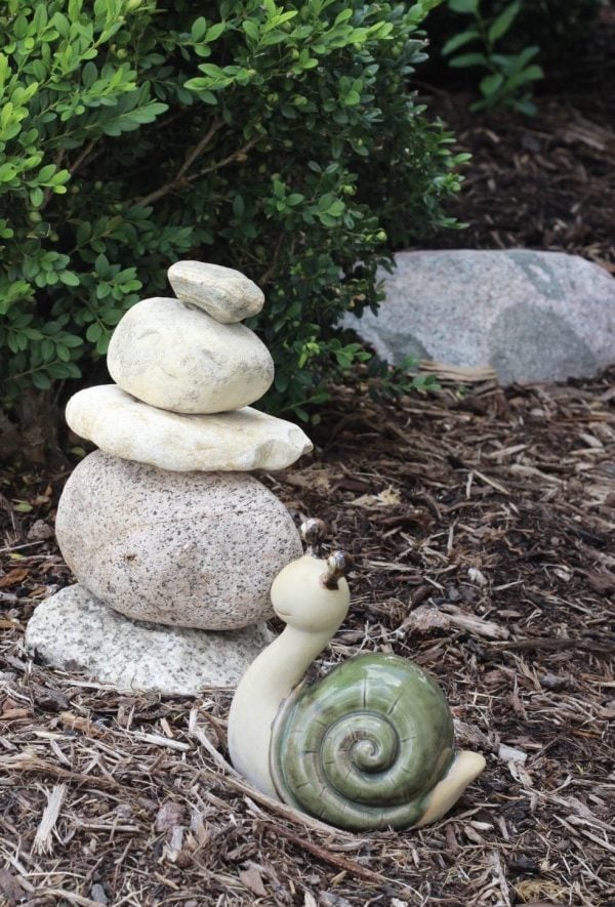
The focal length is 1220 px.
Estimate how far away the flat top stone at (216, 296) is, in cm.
338.3
